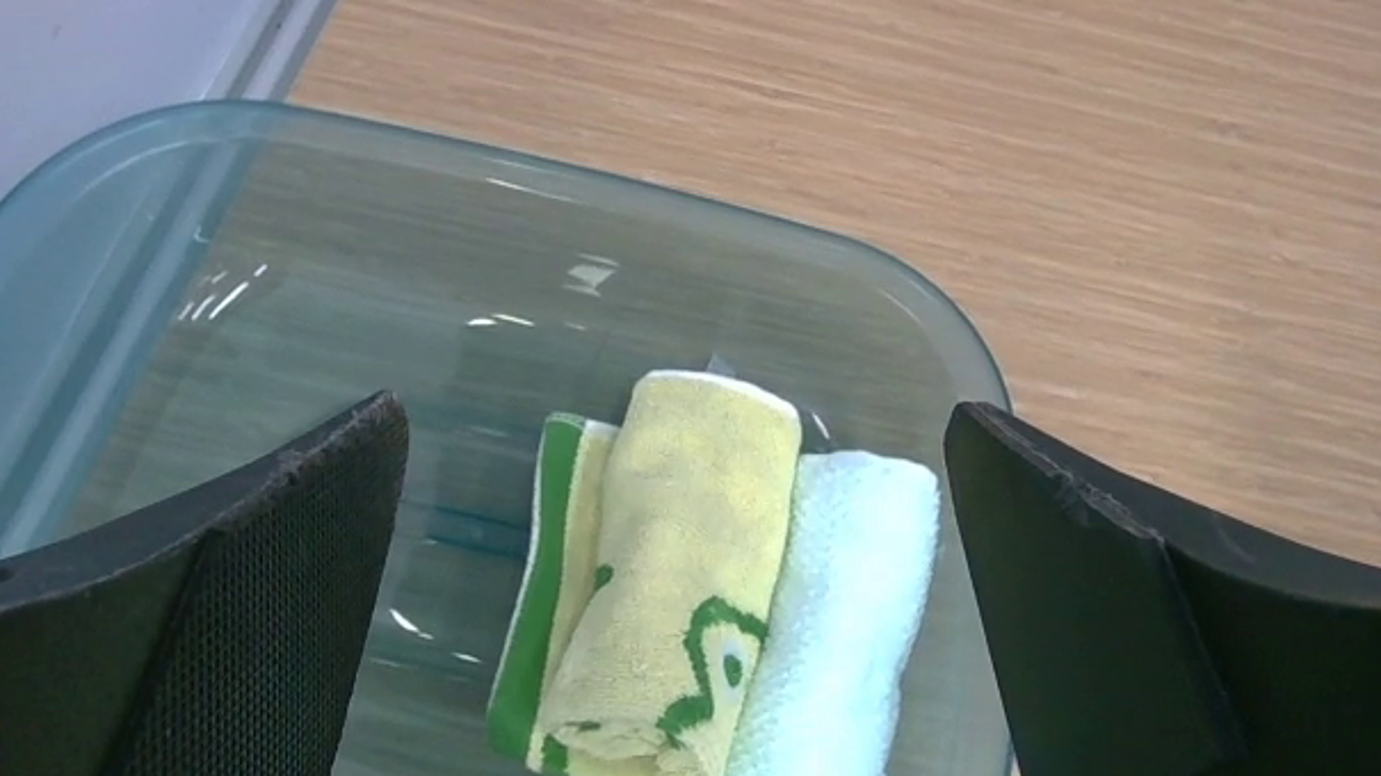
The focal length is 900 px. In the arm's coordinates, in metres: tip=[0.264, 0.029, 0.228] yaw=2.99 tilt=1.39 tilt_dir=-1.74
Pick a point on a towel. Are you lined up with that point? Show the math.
Towel: at (647, 690)
Going straight down, the gripper lands at: (644, 597)
Error right in the image ≈ 0.001 m
Error up in the image ≈ -0.026 m
Image right, in the arm's axes = (cos(yaw), sin(yaw)) = (cos(2.99), sin(2.99)) = (-0.989, 0.151)
Image up, in the arm's axes = (-sin(yaw), cos(yaw)) = (-0.151, -0.989)
Move = error right × image right + error up × image up = 0.001 × (-0.989, 0.151) + (-0.026) × (-0.151, -0.989) = (0.003, 0.026) m
New position = tip + move = (0.264, 0.029) + (0.003, 0.026) = (0.267, 0.055) m
Distance to move = √(0.003² + 0.026²) = 0.026 m
Lined up (within 0.02 m)? 0.026 ≥ 0.02, so no
